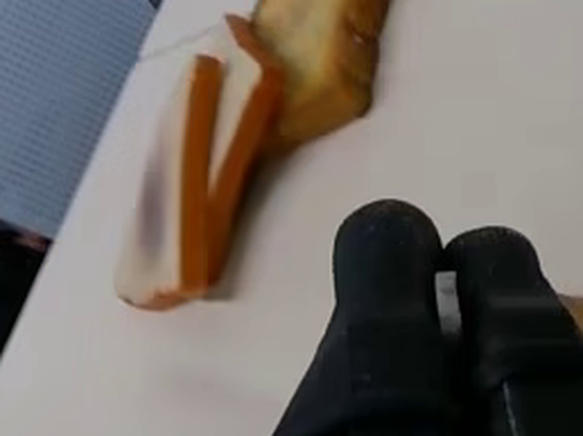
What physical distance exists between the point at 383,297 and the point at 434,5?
28.0cm

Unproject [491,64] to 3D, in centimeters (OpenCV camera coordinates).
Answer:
(6.8, -5.2, 29.3)

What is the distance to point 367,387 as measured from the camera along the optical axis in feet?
0.220

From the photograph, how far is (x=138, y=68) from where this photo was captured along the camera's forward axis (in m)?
0.701

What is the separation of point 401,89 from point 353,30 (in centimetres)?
4.2

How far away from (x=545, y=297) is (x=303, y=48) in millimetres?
312

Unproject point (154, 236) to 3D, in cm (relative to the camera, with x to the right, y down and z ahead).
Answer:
(-6.4, 0.9, 42.4)

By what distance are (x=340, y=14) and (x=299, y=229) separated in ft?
0.303

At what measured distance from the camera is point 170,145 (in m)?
0.415

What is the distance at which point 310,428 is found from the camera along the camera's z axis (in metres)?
0.067

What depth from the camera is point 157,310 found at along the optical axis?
44.9 cm

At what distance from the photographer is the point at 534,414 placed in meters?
0.065

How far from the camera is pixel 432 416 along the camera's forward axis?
0.064 meters

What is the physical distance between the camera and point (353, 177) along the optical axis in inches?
13.29

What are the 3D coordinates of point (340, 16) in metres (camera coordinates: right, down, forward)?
(0.021, -0.084, 0.368)

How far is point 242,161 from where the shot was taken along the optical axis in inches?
15.14
